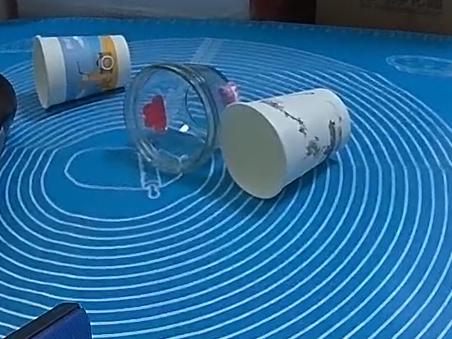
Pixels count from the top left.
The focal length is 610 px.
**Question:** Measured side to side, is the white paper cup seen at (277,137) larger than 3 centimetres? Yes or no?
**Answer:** Yes.

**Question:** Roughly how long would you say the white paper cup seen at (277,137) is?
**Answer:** 9.6 centimetres.

